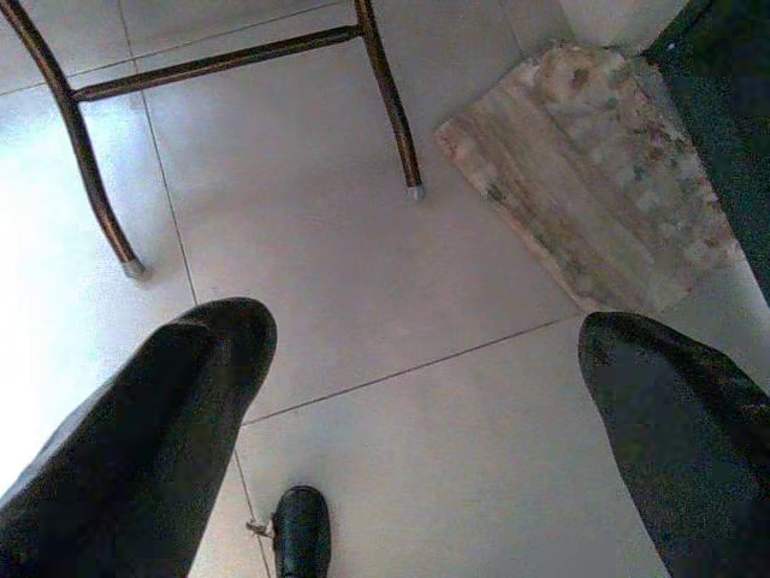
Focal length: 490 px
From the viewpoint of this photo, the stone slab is 68 centimetres away.
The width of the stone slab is 40 centimetres.
